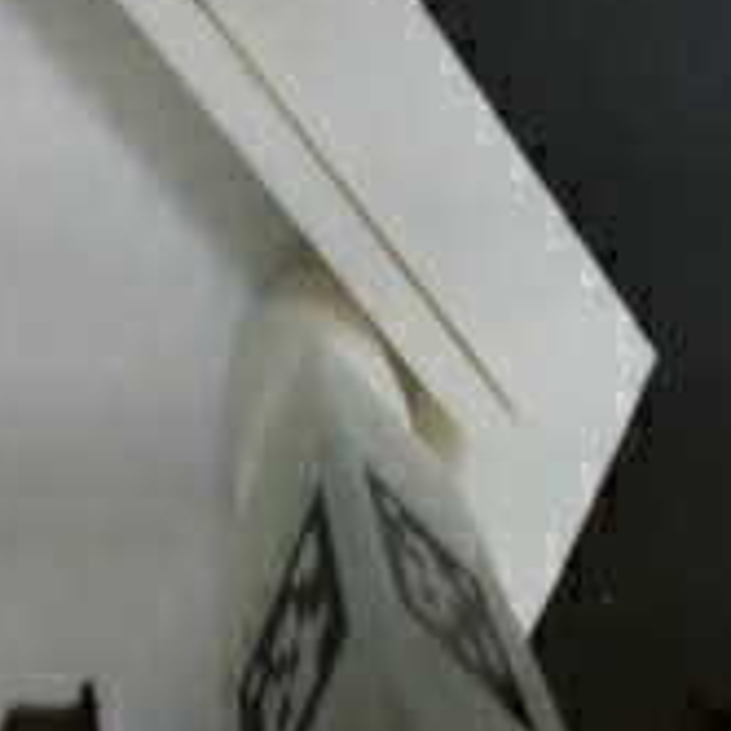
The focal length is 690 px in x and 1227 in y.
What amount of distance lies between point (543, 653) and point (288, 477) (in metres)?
0.11

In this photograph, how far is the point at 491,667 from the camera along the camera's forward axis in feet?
0.27

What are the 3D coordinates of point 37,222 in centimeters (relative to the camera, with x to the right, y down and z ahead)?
(-6.2, -1.5, 13.0)

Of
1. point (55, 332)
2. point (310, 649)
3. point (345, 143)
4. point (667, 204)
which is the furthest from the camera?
point (667, 204)

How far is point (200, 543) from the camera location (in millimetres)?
148

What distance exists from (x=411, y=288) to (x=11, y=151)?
0.07 meters

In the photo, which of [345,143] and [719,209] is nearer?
[345,143]

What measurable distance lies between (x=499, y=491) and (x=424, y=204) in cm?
3.5

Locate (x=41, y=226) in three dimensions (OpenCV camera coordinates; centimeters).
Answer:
(-6.1, -1.5, 13.0)

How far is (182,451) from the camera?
0.14 metres

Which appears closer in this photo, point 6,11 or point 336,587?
point 336,587

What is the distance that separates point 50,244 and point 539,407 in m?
0.09

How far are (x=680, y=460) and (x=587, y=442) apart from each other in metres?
0.06

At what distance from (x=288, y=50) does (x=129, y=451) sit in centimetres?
6.2

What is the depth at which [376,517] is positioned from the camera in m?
0.08

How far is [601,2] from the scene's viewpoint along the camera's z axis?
0.15 metres

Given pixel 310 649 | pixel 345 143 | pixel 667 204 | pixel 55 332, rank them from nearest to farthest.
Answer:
pixel 310 649 → pixel 345 143 → pixel 55 332 → pixel 667 204

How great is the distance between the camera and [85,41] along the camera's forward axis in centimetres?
12.6

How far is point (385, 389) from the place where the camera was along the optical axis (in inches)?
4.82

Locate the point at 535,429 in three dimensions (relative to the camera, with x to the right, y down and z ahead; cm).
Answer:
(3.2, 0.7, 13.1)

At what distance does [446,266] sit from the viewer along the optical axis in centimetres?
12.1

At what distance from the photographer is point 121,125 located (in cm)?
13.0

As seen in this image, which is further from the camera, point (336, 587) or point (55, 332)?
point (55, 332)
